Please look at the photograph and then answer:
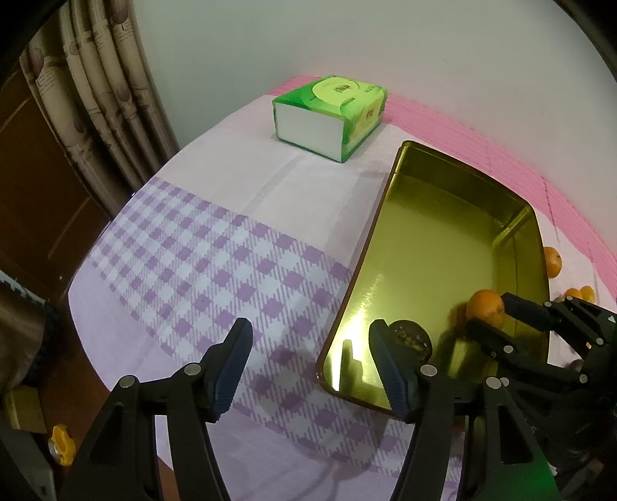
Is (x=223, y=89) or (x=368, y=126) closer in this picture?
(x=368, y=126)

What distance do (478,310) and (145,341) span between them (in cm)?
26.8

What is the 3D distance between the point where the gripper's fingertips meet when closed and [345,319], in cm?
4.7

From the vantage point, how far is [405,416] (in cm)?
6.2

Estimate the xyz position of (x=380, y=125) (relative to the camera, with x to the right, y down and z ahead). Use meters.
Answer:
(0.105, -0.199, 0.294)

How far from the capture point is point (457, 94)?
285mm

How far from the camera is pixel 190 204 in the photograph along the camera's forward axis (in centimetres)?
22.2

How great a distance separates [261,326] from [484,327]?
0.534ft

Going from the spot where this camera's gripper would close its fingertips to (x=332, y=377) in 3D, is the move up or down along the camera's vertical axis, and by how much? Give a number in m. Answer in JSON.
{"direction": "down", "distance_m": 0.045}

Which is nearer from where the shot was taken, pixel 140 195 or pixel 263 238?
pixel 263 238

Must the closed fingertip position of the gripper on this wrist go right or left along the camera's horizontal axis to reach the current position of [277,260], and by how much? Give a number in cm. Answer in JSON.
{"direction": "left", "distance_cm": 2.5}

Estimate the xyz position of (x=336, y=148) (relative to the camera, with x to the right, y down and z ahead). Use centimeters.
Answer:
(3.0, -12.2, 23.6)

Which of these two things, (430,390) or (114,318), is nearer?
(430,390)

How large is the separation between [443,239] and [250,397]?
0.704 ft

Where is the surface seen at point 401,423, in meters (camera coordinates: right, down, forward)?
(0.066, 0.117, 0.132)

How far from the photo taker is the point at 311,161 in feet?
0.819

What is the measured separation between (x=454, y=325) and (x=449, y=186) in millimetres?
153

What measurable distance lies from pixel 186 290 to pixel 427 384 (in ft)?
0.601

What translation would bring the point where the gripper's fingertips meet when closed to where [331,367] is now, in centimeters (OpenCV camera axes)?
(1.5, 3.9, 2.1)

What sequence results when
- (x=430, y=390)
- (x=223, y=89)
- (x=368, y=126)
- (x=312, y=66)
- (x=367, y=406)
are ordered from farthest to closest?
(x=223, y=89), (x=312, y=66), (x=368, y=126), (x=367, y=406), (x=430, y=390)

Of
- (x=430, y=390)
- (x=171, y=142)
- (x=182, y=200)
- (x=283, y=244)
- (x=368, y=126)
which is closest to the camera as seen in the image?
(x=430, y=390)

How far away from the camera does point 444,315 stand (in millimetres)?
169

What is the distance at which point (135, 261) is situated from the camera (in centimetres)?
19.2

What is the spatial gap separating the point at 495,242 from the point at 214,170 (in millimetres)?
330

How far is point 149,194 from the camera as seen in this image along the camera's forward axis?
232 millimetres

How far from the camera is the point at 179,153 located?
0.269 metres

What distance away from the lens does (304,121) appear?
0.753 ft
